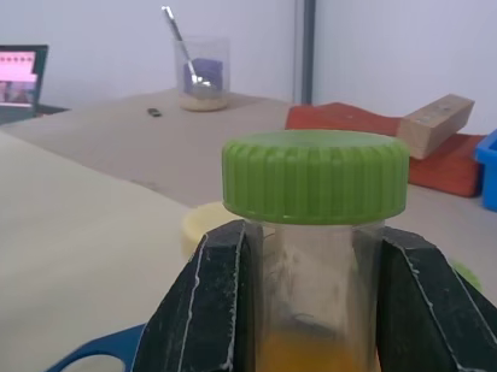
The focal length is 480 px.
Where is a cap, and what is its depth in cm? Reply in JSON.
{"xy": [311, 176], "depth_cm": 7.1}
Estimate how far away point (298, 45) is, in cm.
102.0
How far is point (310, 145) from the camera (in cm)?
7.5
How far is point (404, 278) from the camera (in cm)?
7.7
